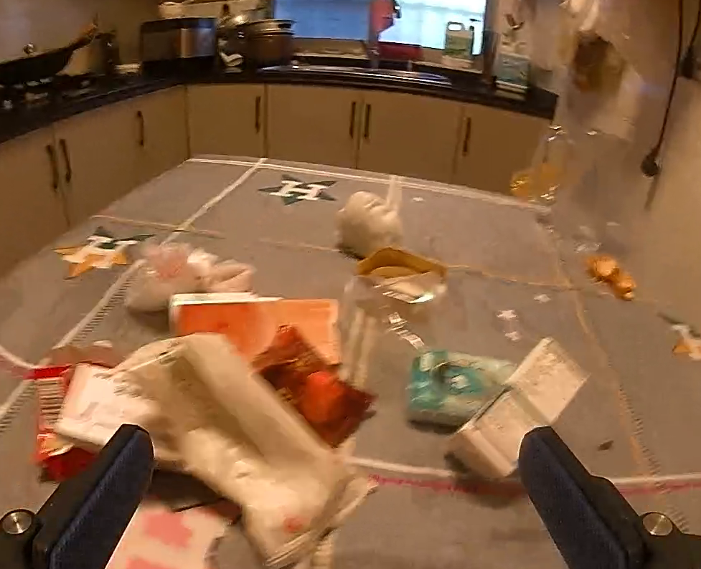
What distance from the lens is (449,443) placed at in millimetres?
228

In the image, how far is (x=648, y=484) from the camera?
0.21 m

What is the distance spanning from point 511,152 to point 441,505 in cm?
152.3

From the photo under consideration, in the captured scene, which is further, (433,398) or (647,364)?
(647,364)

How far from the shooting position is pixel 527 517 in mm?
198

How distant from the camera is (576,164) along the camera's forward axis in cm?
48.8

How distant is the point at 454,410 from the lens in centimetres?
24.4

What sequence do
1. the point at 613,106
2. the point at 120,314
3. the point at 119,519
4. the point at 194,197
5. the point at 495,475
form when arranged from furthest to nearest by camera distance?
the point at 613,106
the point at 194,197
the point at 120,314
the point at 495,475
the point at 119,519

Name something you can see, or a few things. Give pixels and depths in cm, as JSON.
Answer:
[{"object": "white wrapper", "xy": [259, 451], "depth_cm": 18.8}]

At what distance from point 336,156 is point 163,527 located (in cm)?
158.1

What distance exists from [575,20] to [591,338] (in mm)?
936

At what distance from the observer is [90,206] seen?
1188 mm

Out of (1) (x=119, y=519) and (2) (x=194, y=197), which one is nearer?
(1) (x=119, y=519)

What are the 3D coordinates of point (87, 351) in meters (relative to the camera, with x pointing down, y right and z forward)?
(0.038, -0.151, 0.219)

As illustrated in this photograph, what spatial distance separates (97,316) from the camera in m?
0.31

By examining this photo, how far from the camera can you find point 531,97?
5.257 feet

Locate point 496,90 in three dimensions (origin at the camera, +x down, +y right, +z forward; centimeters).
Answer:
(-84.5, 63.5, 170.7)
